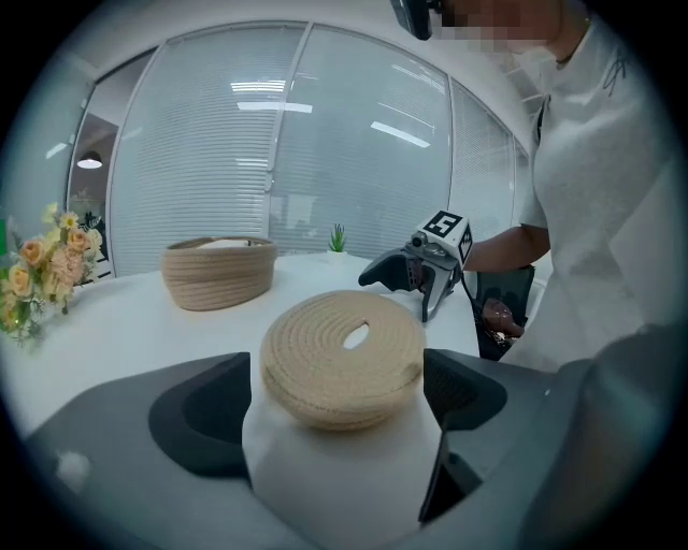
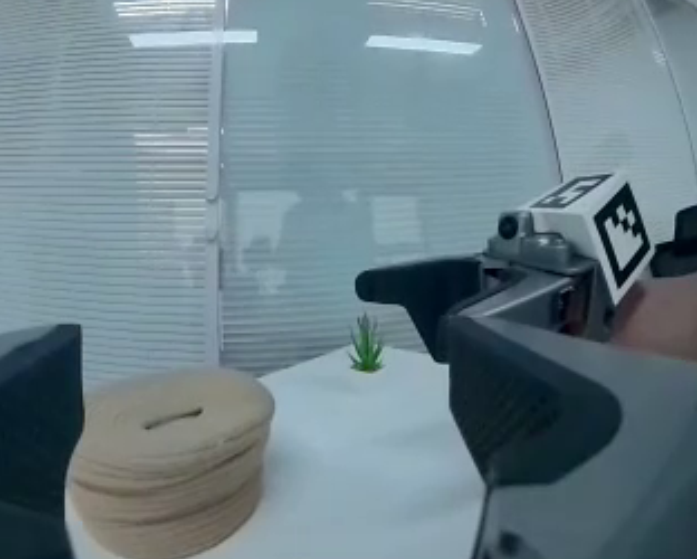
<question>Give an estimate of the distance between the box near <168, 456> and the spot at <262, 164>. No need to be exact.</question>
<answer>27 inches</answer>
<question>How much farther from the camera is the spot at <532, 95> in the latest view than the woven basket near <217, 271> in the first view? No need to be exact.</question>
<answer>31 inches</answer>
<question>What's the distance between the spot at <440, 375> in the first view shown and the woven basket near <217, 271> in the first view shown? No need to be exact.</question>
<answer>10 inches</answer>
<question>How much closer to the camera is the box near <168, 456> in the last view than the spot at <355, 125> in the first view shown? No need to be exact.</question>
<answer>17 inches</answer>
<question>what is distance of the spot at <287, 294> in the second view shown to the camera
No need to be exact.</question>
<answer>33 inches</answer>
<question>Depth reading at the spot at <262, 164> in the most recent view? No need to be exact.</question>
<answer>31 inches</answer>
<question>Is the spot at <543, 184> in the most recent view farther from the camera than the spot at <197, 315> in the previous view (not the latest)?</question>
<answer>yes</answer>
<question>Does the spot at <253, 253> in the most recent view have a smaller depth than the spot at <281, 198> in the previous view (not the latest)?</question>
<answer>no</answer>
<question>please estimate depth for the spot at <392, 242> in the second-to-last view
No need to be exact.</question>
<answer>35 inches</answer>
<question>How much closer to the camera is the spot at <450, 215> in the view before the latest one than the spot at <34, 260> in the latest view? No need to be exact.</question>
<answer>17 inches</answer>
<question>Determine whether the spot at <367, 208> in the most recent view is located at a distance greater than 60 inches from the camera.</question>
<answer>no</answer>
